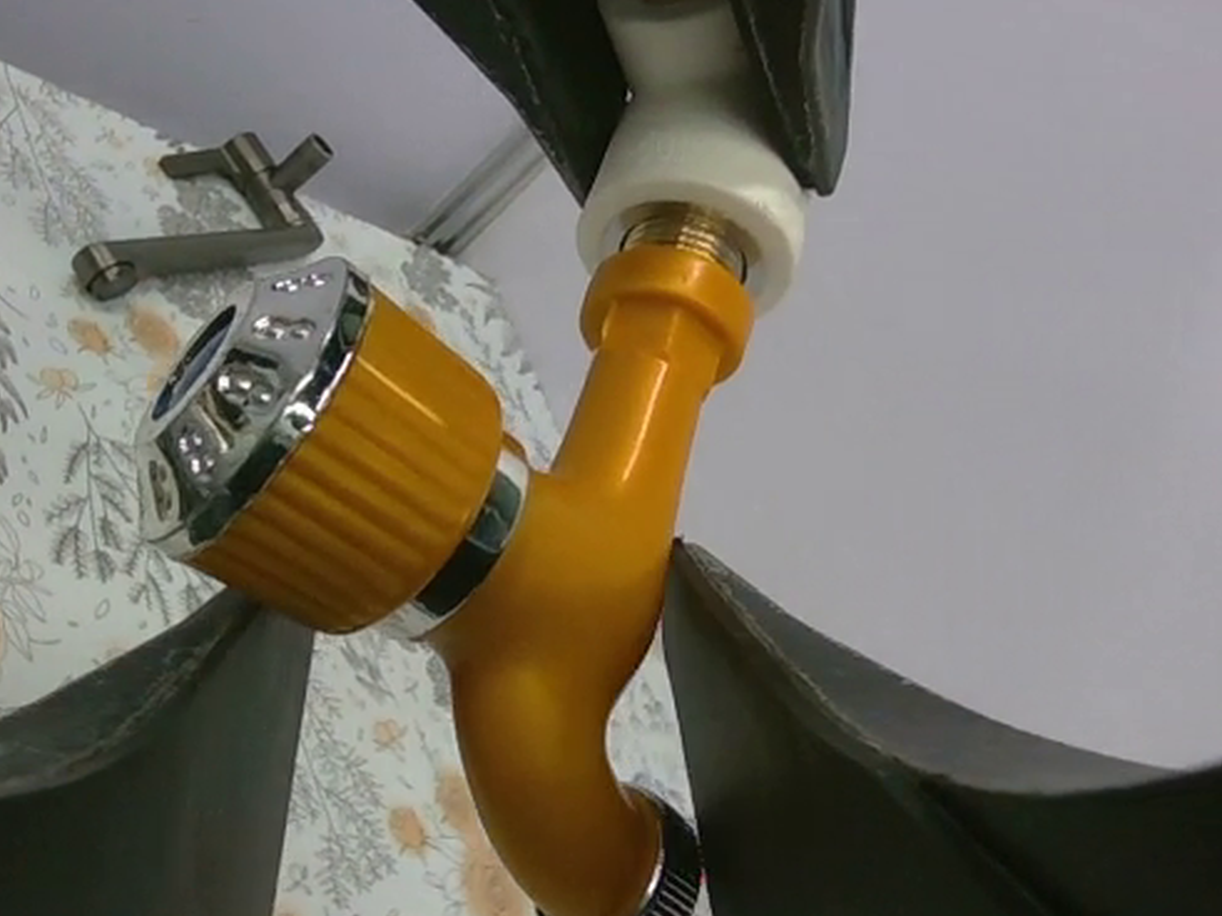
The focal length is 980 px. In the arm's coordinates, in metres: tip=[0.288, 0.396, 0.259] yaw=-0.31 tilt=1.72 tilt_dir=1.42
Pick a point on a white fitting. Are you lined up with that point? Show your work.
White fitting: pixel (690, 140)
Going straight down, the gripper lands at: (487, 568)
Gap right in the picture ≈ -0.014 m, ignoring height (the point only appears right of the landing spot because of the viewpoint)
Gap up in the picture ≈ 0.043 m
Picture right, in the arm's axes = (cos(yaw), sin(yaw)) = (cos(-0.31), sin(-0.31)) = (0.952, -0.305)
Picture up, in the arm's axes = (-sin(yaw), cos(yaw)) = (0.305, 0.952)
Move = gap right × picture right + gap up × picture up = -0.014 × (0.952, -0.305) + 0.043 × (0.305, 0.952) = (0.000, 0.045) m
Goal = tip + move = (0.288, 0.396) + (0.000, 0.045) = (0.288, 0.441) m
Length of the move = √(0.000² + 0.045²) = 0.045 m
Lined up (within 0.02 m)? 0.045 ≥ 0.02, so no
